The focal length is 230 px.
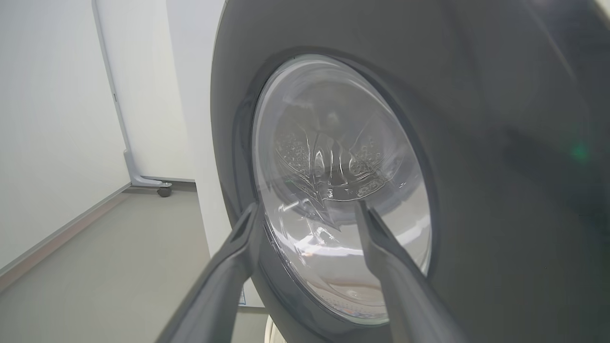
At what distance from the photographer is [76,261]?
75.0 centimetres

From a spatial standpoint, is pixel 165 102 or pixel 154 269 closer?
pixel 154 269

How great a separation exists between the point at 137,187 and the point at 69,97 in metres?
0.494

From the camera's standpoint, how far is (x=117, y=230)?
2.957 feet

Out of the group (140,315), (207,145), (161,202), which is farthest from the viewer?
(161,202)

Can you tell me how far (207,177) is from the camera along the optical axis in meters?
0.458

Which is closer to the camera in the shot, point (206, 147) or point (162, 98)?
point (206, 147)

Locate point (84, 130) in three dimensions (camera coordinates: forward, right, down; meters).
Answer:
(0.854, -0.835, -0.201)

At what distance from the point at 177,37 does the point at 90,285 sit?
765 millimetres

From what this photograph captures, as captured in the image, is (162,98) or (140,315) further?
(162,98)

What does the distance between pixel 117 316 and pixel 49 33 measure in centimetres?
88.1

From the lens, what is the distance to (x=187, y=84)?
1.235ft

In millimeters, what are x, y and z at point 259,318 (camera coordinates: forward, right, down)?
(612, -121, 357)

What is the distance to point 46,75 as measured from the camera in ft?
2.261

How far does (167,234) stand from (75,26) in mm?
795

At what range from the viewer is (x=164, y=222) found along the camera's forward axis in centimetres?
96.4

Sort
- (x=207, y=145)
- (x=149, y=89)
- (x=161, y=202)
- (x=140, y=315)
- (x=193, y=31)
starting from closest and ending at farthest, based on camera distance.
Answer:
(x=193, y=31) → (x=207, y=145) → (x=140, y=315) → (x=149, y=89) → (x=161, y=202)

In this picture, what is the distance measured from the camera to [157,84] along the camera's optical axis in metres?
0.923

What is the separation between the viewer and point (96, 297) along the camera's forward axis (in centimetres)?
63.7

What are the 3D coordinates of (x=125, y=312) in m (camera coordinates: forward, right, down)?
(0.607, -0.480, 0.345)

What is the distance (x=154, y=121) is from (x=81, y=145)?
0.274 metres

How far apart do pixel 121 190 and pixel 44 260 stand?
1.329 feet

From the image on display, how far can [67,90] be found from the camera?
30.11 inches
